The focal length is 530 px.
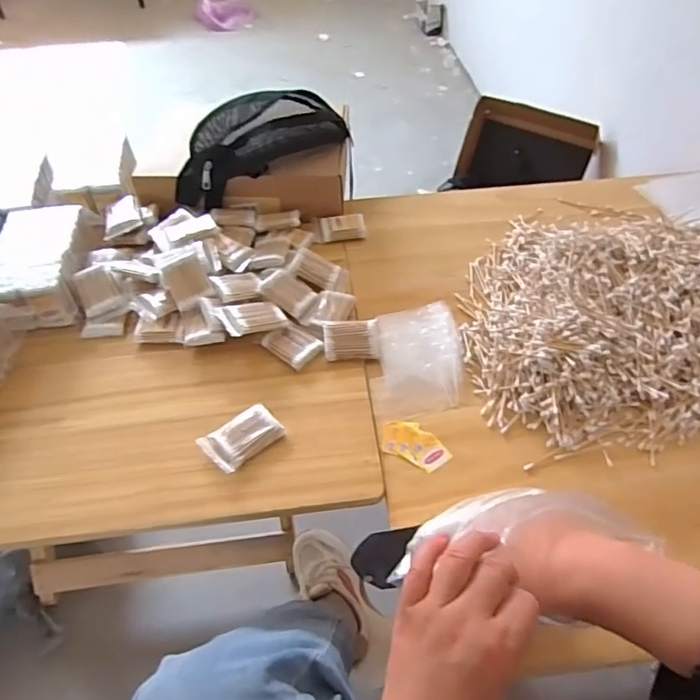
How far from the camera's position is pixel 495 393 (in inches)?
27.07

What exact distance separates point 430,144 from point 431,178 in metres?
0.236

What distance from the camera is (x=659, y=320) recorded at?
2.308ft

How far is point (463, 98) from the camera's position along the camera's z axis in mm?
2342

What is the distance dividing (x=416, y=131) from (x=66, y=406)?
6.248 feet

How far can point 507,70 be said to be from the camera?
6.964 feet

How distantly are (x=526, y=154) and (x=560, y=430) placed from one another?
3.798ft

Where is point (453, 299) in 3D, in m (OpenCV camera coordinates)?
(0.159, -0.077, 0.817)

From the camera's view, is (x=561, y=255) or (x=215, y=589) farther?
(x=215, y=589)

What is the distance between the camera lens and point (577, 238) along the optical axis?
78.4 cm

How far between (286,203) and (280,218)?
44mm

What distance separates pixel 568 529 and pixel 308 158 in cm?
73.4

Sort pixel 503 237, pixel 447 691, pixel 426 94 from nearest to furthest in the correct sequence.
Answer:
1. pixel 447 691
2. pixel 503 237
3. pixel 426 94

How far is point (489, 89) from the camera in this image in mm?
2266

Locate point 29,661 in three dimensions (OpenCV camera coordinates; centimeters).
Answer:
(-58.6, 57.0, 96.9)

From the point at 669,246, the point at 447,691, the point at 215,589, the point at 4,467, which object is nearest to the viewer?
the point at 447,691

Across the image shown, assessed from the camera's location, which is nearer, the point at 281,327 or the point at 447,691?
the point at 447,691

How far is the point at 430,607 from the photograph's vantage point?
1.046 feet

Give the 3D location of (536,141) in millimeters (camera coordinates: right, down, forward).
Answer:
(539, -604, 1535)

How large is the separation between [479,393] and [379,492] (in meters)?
0.193

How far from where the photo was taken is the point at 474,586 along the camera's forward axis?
31.8 centimetres

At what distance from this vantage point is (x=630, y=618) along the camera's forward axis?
325 mm

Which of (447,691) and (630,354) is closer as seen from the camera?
(447,691)
